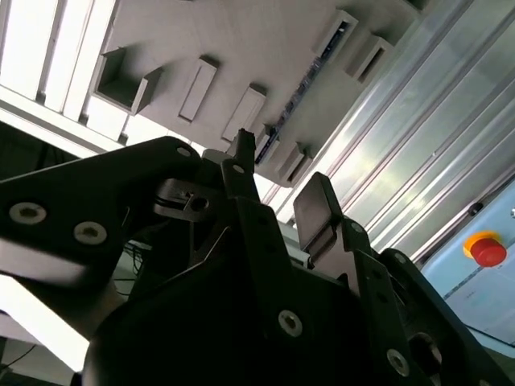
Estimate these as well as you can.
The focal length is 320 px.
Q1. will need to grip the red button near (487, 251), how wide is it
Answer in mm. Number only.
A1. 27

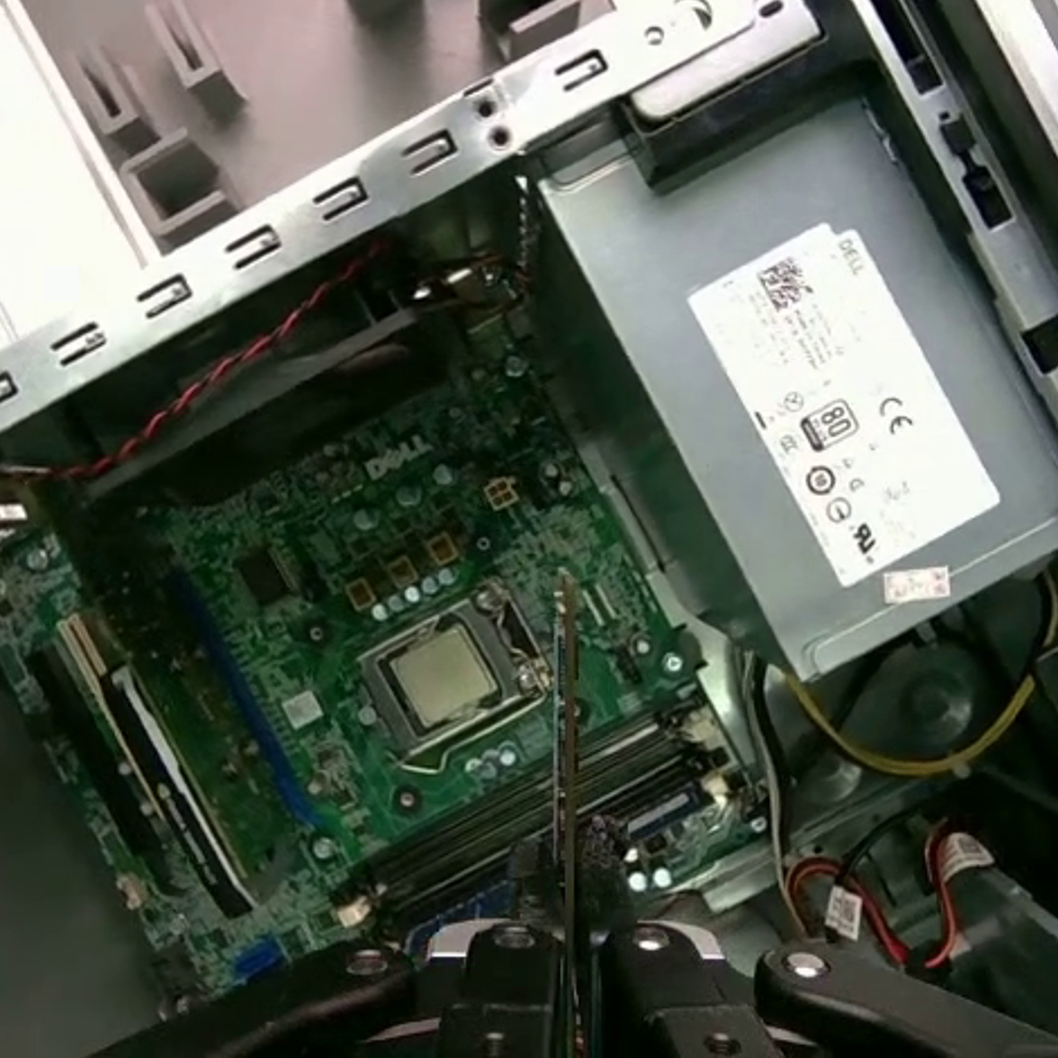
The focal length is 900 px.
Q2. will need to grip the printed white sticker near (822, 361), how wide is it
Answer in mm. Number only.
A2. 42

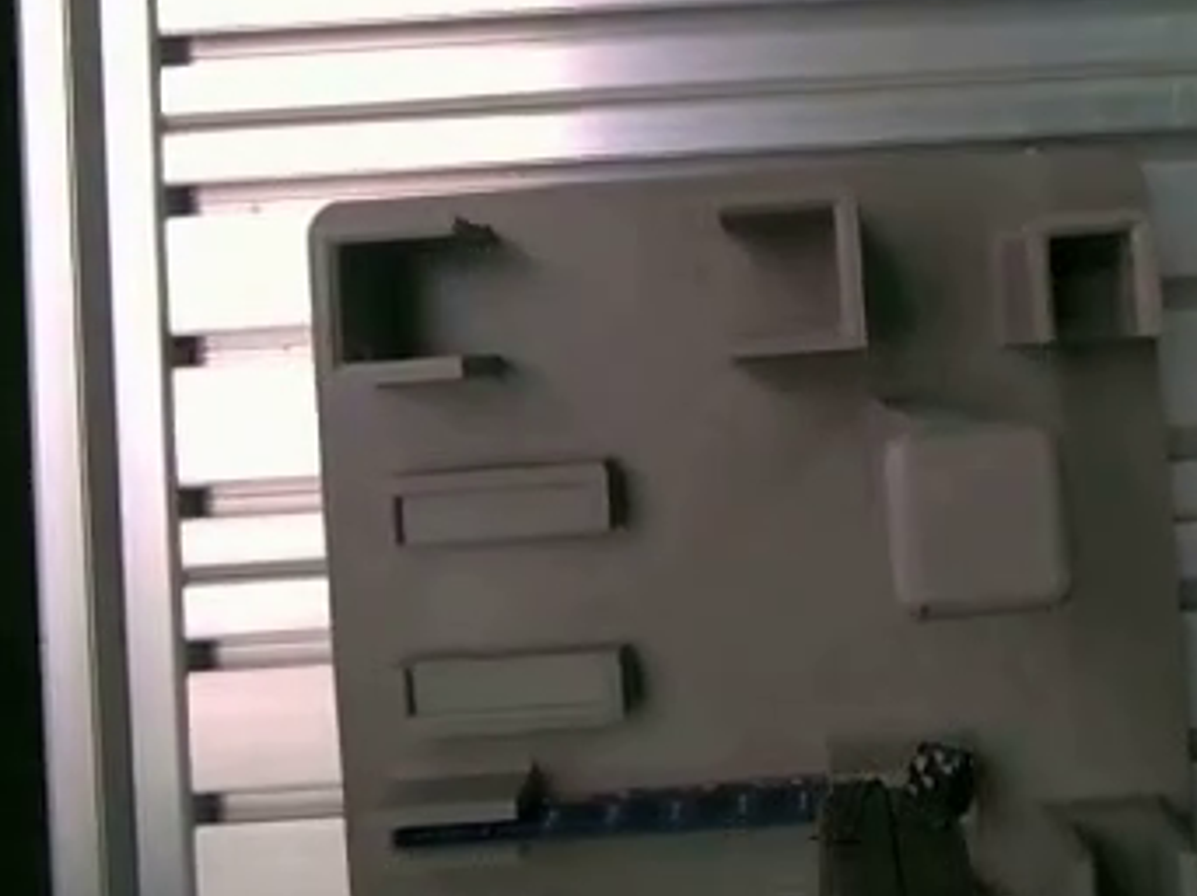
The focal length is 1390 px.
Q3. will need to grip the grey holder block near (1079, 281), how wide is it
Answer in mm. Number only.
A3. 38

